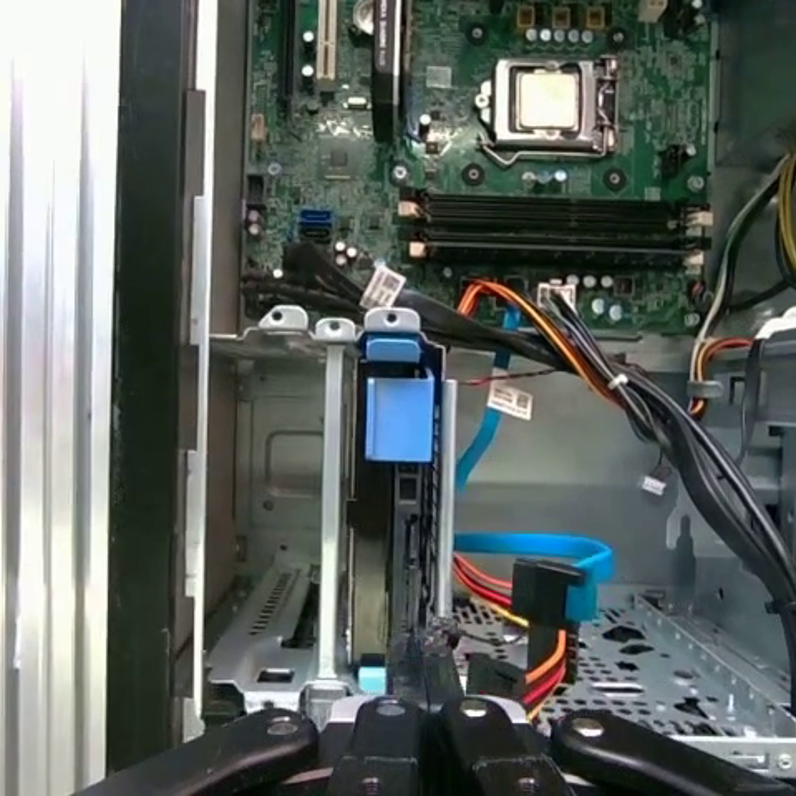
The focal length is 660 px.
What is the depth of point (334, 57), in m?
0.329
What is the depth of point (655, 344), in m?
0.357
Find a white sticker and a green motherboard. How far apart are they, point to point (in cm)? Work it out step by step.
White sticker: at (506, 398), depth ~ 30.7 cm
Green motherboard: at (322, 166), depth ~ 34.4 cm
Difference in the image plane ~ 15.1 cm
Depth difference = 34.4 - 30.7 = 3.7 cm
Total distance = sqrt(difference in the image plane**2 + depth difference**2) = sqrt(15.1**2 + 3.7**2) = 15.5 cm
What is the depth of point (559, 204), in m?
0.340
